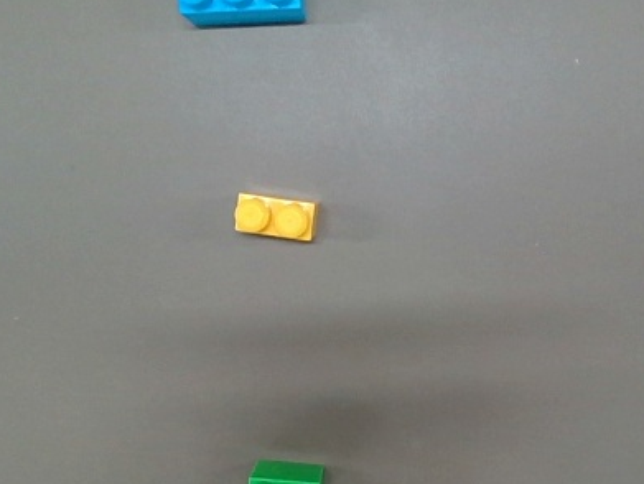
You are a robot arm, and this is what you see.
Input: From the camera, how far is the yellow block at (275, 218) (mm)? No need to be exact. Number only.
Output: 528
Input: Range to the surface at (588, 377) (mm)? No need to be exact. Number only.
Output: 554
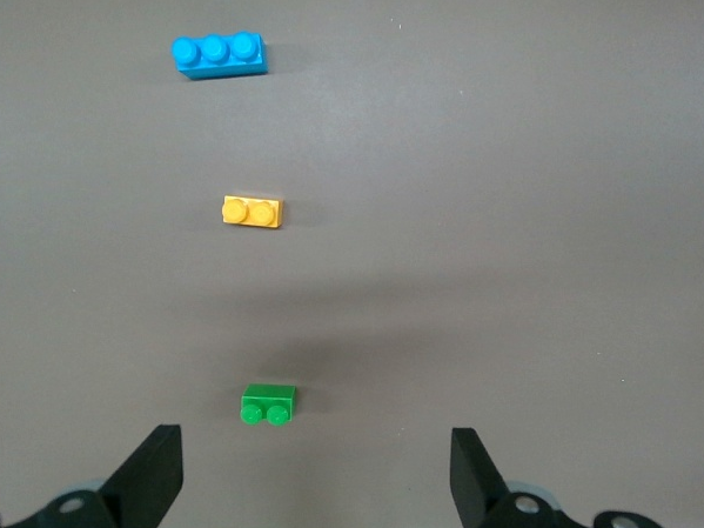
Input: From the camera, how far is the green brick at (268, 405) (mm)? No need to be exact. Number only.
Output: 557
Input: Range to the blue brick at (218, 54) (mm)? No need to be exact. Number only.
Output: 483
